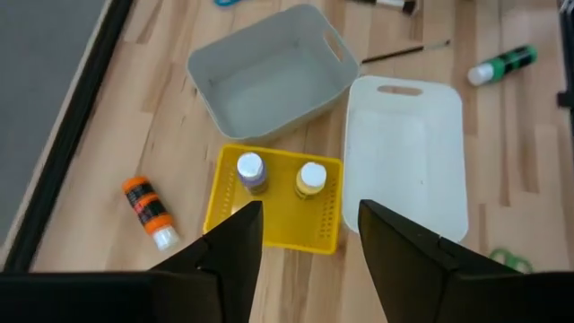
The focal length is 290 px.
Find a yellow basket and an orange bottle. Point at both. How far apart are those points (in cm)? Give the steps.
Yellow basket: pixel (300, 221), depth ~ 39.2 cm
Orange bottle: pixel (156, 220), depth ~ 36.1 cm
Gap in the image plane ~ 18.1 cm
Depth gap = 39.2 - 36.1 = 3.1 cm
Total distance = sqrt(gap in the image plane**2 + depth gap**2) = sqrt(18.1**2 + 3.1**2) = 18.4 cm
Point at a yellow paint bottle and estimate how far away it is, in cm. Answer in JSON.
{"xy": [311, 175], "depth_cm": 30.8}
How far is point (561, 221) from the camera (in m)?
0.400
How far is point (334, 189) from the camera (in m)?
0.356
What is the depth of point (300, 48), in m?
0.465
